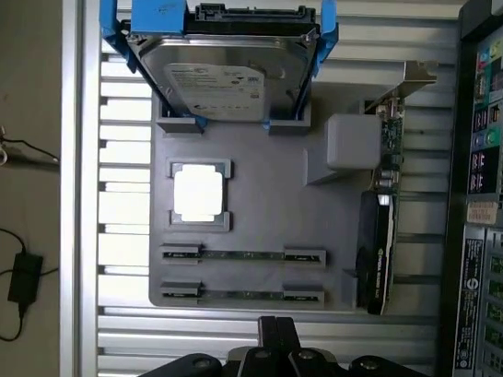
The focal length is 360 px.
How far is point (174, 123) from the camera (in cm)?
29.3
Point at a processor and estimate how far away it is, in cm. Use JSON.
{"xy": [200, 194], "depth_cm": 31.9}
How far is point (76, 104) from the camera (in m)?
0.34
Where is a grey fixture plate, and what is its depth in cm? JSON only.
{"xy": [258, 197], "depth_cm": 33.1}
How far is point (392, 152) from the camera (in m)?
0.26
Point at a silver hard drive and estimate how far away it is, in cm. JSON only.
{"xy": [222, 77], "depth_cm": 22.5}
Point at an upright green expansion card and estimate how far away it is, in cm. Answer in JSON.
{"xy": [380, 240], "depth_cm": 25.9}
